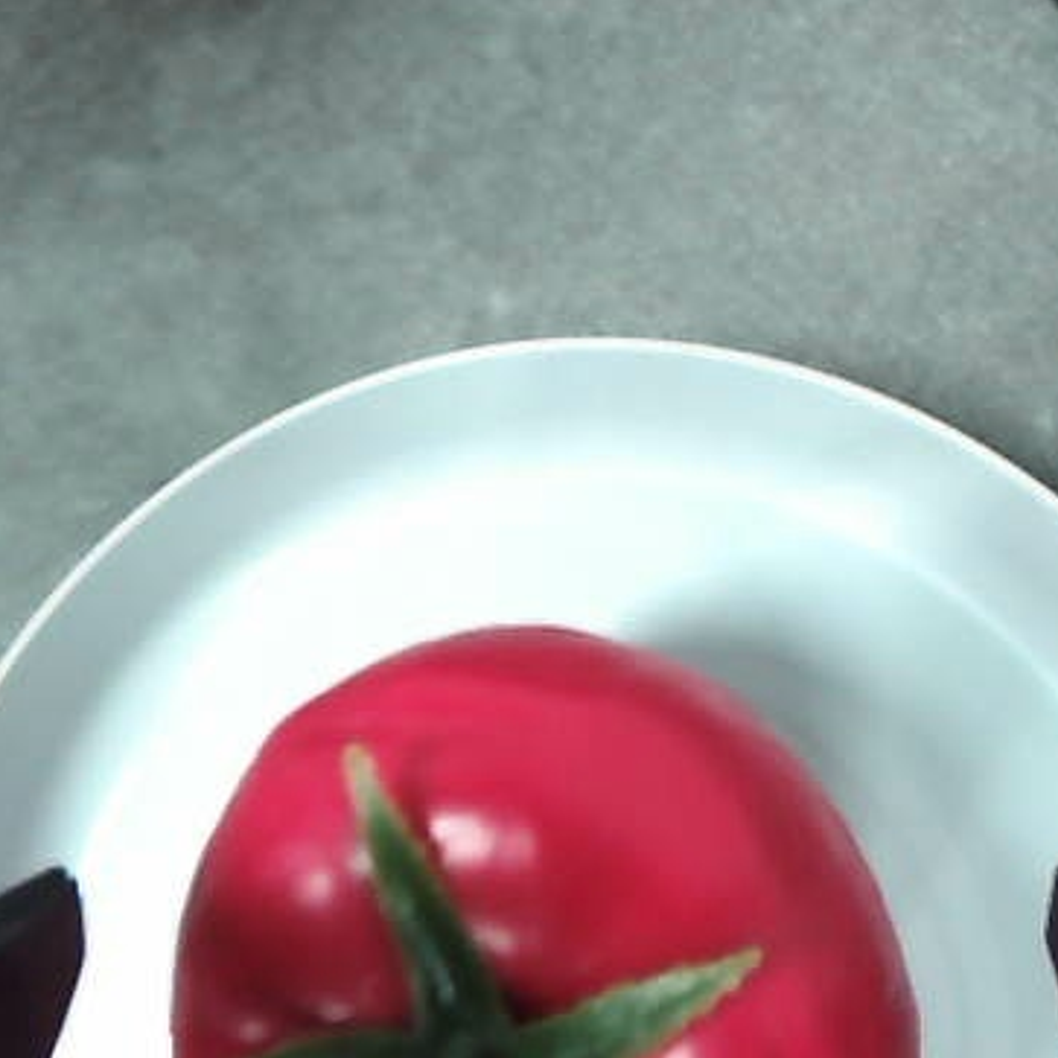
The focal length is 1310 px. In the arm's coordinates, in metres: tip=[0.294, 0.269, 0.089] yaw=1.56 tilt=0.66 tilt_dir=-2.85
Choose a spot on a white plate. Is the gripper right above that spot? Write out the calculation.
White plate: pixel (992, 689)
Spot straight below the gripper: (575, 906)
Offset right in the image ≈ 0.045 m
Offset up in the image ≈ 0.029 m
Image right, in the arm's axes = (cos(yaw), sin(yaw)) = (cos(1.56), sin(1.56)) = (0.011, 1.000)
Image up, in the arm's axes = (-sin(yaw), cos(yaw)) = (-1.000, 0.011)
Move = offset right × image right + offset up × image up = 0.045 × (0.011, 1.000) + 0.029 × (-1.000, 0.011) = (-0.029, 0.045) m
New position = tip + move = (0.294, 0.269) + (-0.029, 0.045) = (0.265, 0.314) m
Length of the move = √((-0.029)² + 0.045²) = 0.054 m
Lined up (within 0.02 m)? 0.054 ≥ 0.02, so no
